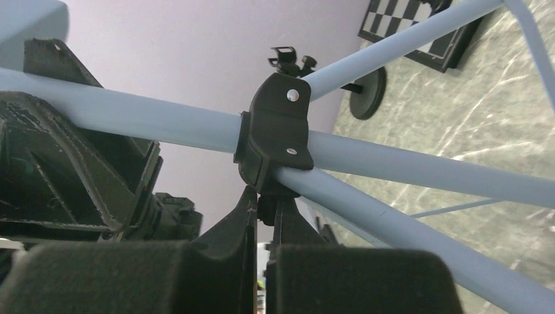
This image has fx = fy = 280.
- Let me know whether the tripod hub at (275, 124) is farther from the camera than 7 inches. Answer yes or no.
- no
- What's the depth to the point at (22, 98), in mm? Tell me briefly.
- The point at (22, 98) is at a depth of 97 millimetres.
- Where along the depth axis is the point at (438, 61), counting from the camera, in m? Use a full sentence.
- Relative to the camera, the point at (438, 61) sits at a depth of 0.370 metres.
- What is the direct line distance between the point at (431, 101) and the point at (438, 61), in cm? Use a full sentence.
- In the real scene, the point at (431, 101) and the point at (438, 61) are separated by 5.4 centimetres, point to point.
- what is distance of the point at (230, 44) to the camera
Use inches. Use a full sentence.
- The point at (230, 44) appears at a camera distance of 25.4 inches.
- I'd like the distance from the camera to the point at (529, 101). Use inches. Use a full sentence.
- Along the camera's viewing axis, the point at (529, 101) is 10.6 inches out.
